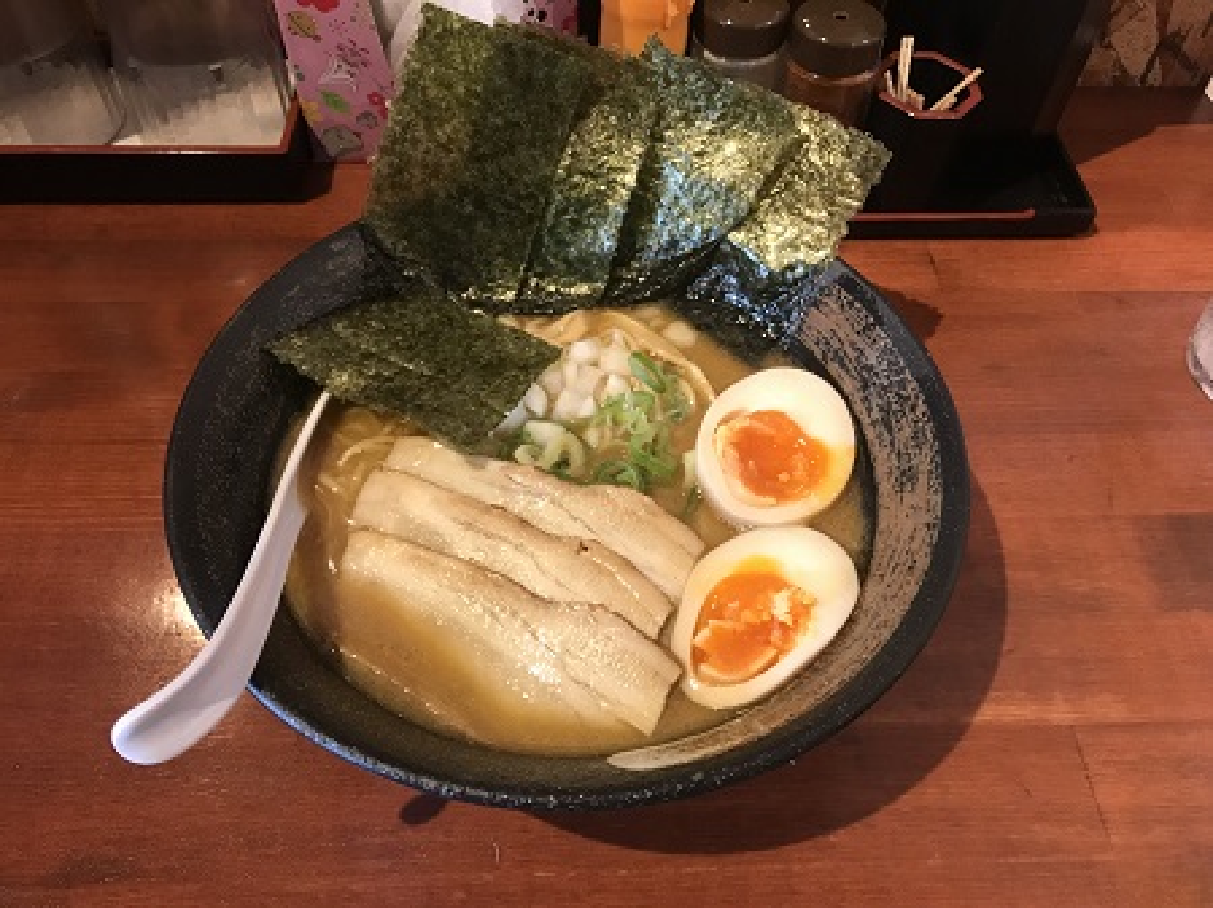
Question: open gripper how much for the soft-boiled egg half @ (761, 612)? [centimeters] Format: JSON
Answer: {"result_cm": 4.3}

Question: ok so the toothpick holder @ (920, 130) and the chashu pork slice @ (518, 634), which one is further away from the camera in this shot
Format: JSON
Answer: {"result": "toothpick holder"}

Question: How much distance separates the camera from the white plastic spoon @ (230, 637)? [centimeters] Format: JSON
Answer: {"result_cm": 40.0}

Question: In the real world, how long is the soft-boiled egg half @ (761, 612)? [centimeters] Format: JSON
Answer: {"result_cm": 6.1}

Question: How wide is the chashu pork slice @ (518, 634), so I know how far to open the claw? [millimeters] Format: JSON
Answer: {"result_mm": 32}

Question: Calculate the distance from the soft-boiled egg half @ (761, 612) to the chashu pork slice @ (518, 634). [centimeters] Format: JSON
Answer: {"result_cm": 7.1}

